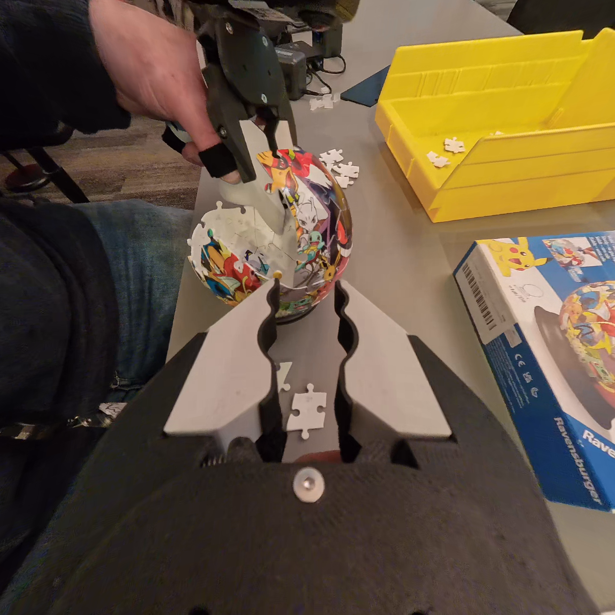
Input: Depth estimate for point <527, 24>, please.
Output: Around 34.8 in.
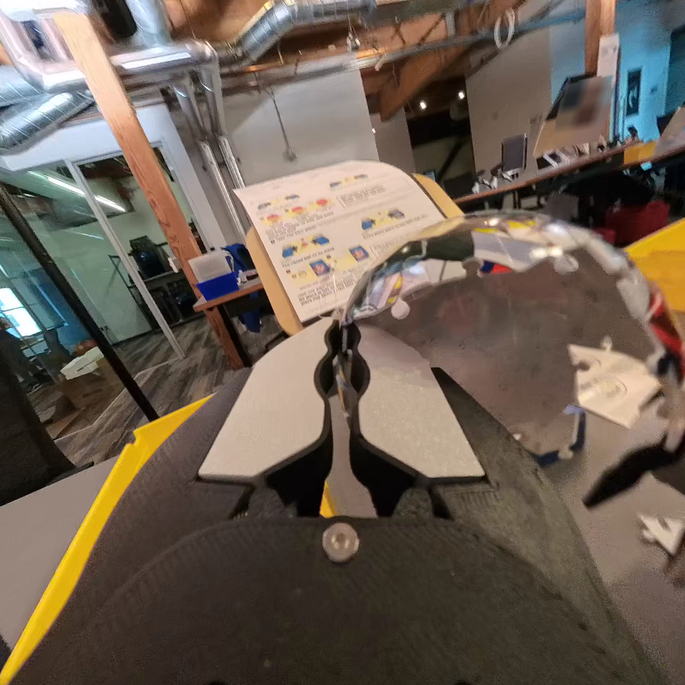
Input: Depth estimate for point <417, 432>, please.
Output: Around 2.9 in.
